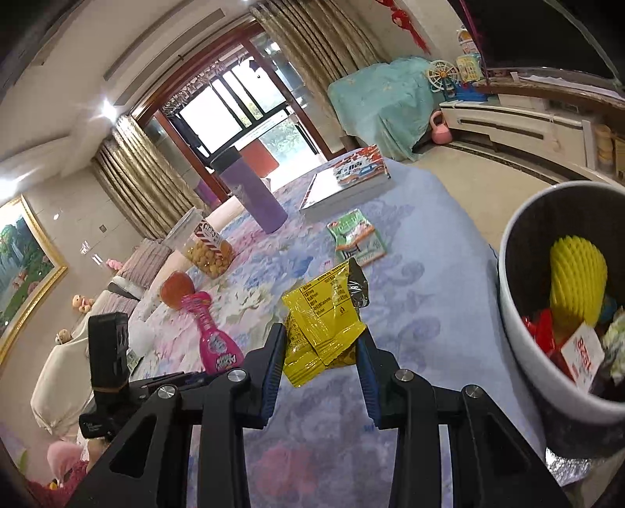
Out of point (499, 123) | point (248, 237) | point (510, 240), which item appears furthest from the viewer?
point (499, 123)

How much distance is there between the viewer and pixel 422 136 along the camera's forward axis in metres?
1.39

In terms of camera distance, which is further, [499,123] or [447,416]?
[499,123]

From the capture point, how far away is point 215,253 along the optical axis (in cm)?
44.4

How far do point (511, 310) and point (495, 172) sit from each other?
3.968 feet

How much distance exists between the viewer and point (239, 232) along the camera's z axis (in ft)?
1.90

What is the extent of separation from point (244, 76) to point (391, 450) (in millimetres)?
3607

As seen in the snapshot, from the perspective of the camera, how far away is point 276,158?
313.5 cm

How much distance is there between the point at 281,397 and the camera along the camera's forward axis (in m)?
0.17

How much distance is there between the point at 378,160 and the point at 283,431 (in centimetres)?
37.0

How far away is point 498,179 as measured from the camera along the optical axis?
2.779ft

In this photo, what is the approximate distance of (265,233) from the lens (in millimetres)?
452

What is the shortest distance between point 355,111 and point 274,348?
197.6 centimetres

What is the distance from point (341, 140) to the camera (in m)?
2.14

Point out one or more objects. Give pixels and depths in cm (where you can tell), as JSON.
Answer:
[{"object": "white trash bin", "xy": [520, 313]}, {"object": "crumpled yellow snack bag", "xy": [322, 317], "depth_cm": 11.8}, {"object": "yellow foam net", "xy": [578, 281]}]

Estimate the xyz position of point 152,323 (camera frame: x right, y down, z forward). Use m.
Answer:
(-0.436, 0.145, 0.520)

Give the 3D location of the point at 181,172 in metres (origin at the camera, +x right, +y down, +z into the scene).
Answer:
(-1.437, -1.018, 2.122)

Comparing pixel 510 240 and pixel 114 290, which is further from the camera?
pixel 114 290
